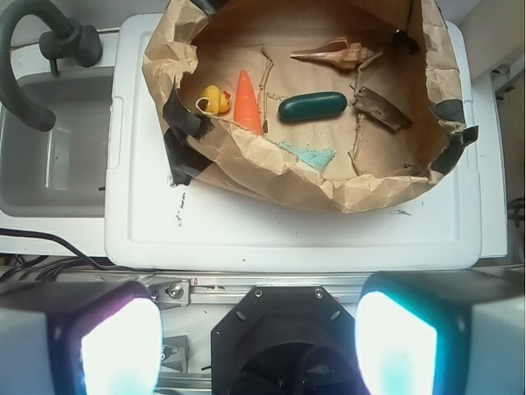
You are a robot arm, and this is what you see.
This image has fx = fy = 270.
| breadth of the chip @ (382, 109) | 2.2 centimeters |
| the pickle @ (312, 107)_width | 2.9 centimeters |
| range the grey sink @ (50, 156) to the pickle @ (312, 107) | 31.0 centimeters |
